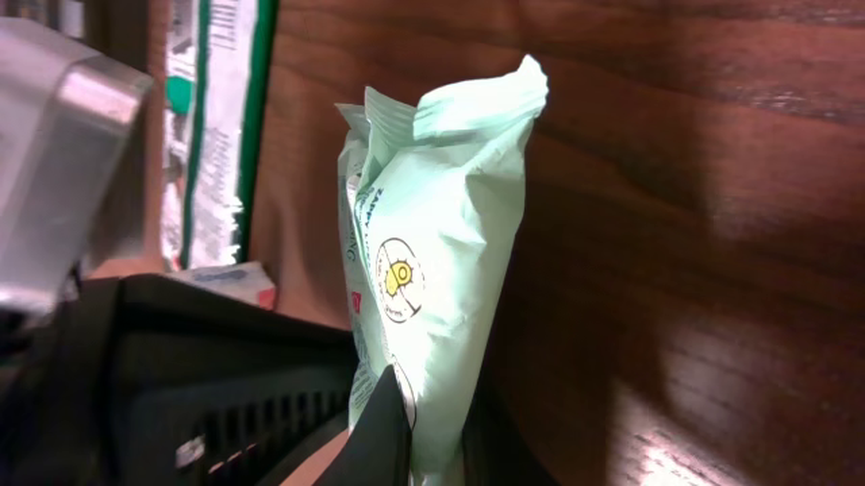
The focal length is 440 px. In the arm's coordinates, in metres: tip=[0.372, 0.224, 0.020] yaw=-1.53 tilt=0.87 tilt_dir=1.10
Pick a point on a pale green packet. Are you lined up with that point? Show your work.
Pale green packet: at (464, 213)
Going straight down, the gripper lands at: (512, 369)
Error right in the image ≈ 0.018 m, ignoring height (the point only appears left of the landing spot because of the viewpoint)
Error up in the image ≈ 0.040 m
Image right, in the arm's axes = (cos(yaw), sin(yaw)) = (cos(-1.53), sin(-1.53)) = (0.041, -0.999)
Image up, in the arm's axes = (-sin(yaw), cos(yaw)) = (0.999, 0.041)
Move = error right × image right + error up × image up = 0.018 × (0.041, -0.999) + 0.040 × (0.999, 0.041) = (0.041, -0.016) m
New position = tip + move = (0.372, 0.224) + (0.041, -0.016) = (0.413, 0.208) m
Length of the move = √(0.041² + (-0.016)²) = 0.044 m
Lined up (within 0.02 m)? 0.044 ≥ 0.02, so no
